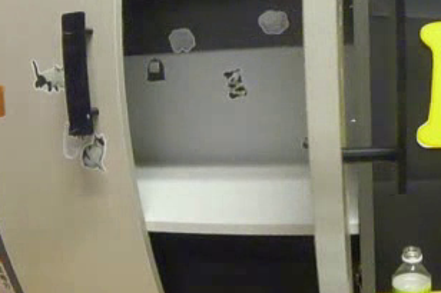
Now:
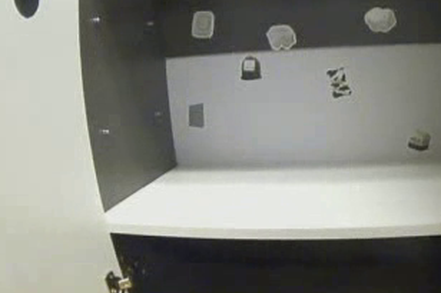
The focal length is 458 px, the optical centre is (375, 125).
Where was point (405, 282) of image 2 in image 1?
[295, 281]
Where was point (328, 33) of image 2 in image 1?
[225, 36]
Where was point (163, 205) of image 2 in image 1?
hidden
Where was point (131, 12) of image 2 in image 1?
hidden
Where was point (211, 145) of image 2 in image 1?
hidden
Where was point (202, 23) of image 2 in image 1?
hidden
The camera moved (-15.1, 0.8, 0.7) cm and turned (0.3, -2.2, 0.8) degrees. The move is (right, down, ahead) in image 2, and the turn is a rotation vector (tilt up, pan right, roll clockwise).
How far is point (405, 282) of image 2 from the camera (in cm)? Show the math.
In image 1: (295, 281)
Lens distortion: too large to triangulate
Estimated depth ≈ 70.5 cm
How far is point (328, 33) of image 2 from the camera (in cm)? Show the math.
In image 1: (225, 36)
Lens distortion: too large to triangulate
Estimated depth ≈ 73.2 cm
